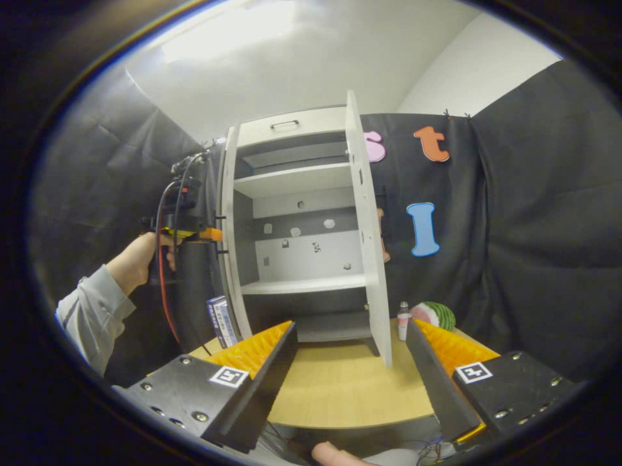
[INFO] wooden tabletop (x, y): (335,388)
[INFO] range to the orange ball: No orange ball in view.
[INFO] melon-like ball pixel: (435,315)
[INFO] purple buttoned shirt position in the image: Not found.
[INFO] the spot at pixel (426,189) to the spot at pixel (328,101) dist: 196.0 cm.
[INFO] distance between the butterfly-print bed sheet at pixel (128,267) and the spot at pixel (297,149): Not in frame.
[INFO] the spot at pixel (325,184) observed depth: 86.7 cm.
